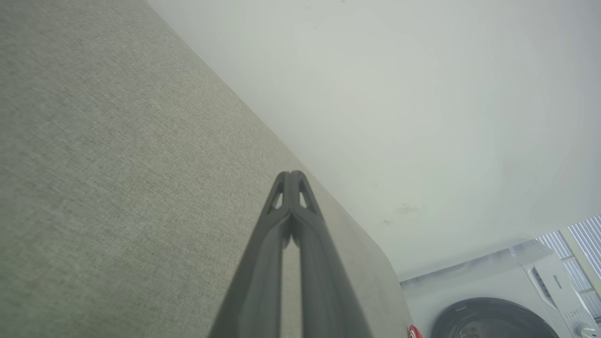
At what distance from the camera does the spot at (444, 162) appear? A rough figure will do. 75 cm.
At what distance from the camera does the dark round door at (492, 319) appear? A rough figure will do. 91 cm.
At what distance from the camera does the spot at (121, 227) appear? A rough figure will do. 15 cm.
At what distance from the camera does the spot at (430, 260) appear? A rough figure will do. 109 cm.
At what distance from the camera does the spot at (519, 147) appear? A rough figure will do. 71 cm.
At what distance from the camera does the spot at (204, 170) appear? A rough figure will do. 24 cm.
